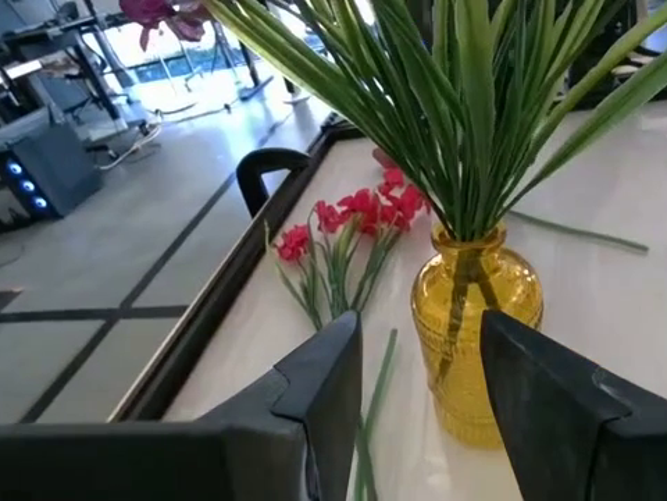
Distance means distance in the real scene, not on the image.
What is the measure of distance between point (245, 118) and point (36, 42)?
1.48 m

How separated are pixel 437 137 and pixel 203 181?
301.2cm

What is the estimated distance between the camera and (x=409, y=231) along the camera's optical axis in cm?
43.8

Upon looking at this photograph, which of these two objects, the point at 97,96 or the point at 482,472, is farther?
the point at 97,96

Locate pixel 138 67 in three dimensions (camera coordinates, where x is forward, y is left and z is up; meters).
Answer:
(4.284, 1.763, 1.663)

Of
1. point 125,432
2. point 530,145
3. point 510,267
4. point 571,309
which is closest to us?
point 125,432

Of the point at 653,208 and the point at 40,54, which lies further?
the point at 40,54

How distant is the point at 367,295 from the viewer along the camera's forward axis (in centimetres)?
37.3

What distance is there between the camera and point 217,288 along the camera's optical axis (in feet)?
1.37

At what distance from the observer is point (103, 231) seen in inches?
108.60

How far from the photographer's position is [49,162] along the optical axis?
10.084ft

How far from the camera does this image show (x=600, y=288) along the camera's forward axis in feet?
1.03

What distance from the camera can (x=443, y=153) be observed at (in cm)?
16.3

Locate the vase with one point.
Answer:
(475, 320)

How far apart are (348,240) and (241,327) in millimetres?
123

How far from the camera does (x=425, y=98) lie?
149 millimetres

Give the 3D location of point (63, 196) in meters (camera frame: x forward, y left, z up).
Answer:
(3.129, 1.762, 0.350)
